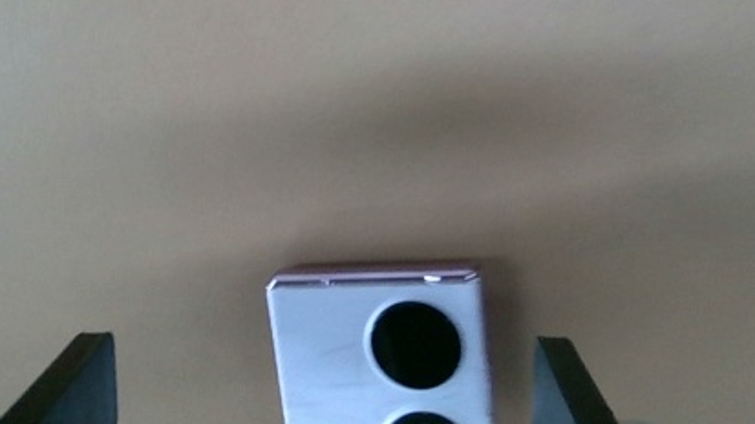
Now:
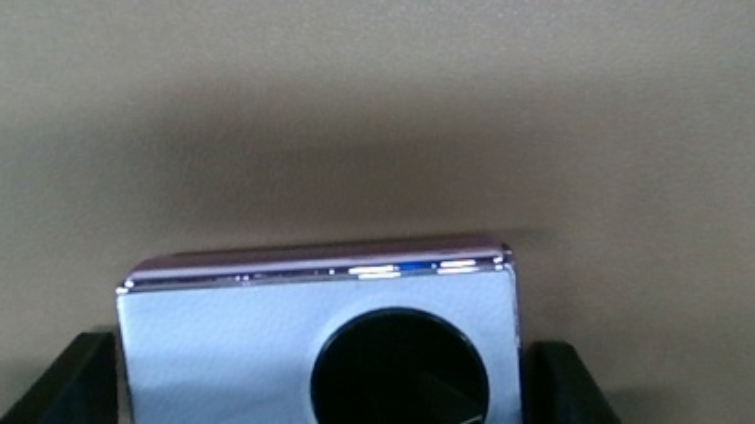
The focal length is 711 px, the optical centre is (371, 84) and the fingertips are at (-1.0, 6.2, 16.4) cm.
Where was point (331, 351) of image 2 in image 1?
[379, 322]
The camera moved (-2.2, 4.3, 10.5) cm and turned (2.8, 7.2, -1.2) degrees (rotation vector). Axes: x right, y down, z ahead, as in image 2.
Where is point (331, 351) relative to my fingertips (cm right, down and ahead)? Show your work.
Same point in image 1: (379, 322)
Lens distortion: small
With the camera's turn undone = (379, 322) rotated by (-2.8, -7.2, 1.2) degrees = (283, 362)
Parallax in x = 283 - 331 = -48 px
Pixels from centre = 283 - 371 = -88 px
Depth = (focal length * move right - pixels from centre * move ahead) / parallax = (711 * (-2.2) - (-88) * 10.5) / (-48) = (-1564.2 - (-924)) / (-48) = -640.2 / (-48) = 13.3 cm
Right of the camera = (x - centre x) * depth / focal length = (331 - 371) * 13.3 / 711 = -0.7 cm
Down from the camera = (y - centre y) * depth / focal length = (351 - 84) * 13.3 / 711 = 5.0 cm
Offset = (right, down, depth) - fingertips = (-0.7, 5.0, 13.3) - (-1.0, 6.2, 16.4) = (0.3, -1.2, -3.1) cm
Would the fingertips close on that exact spot? maybe
